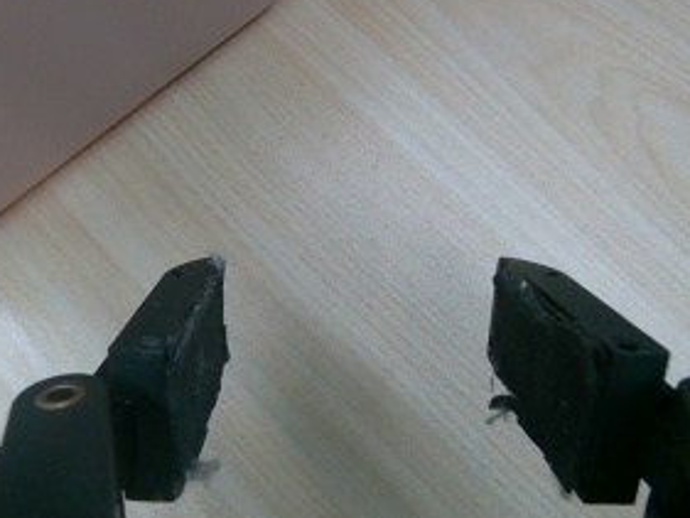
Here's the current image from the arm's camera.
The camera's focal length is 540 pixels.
The z-distance from the camera to the spot at [281, 15] is 7 in.
The spot at [678, 87] appears at a camera distance of 7 in.
From the spot at [381, 322] to the spot at [607, 121] it is 4 in.
Measured point to point, the spot at [168, 489] and the spot at [310, 288] are 3 in apart.
Of the spot at [168, 489] and the spot at [381, 322], the camera is farther from the spot at [381, 322].
The distance from the camera to the spot at [607, 121] is 7 in.
The vector from the spot at [281, 15] to the spot at [678, 87] has a length of 5 in.
From the look of it, the spot at [300, 428] is 5 in from the camera.
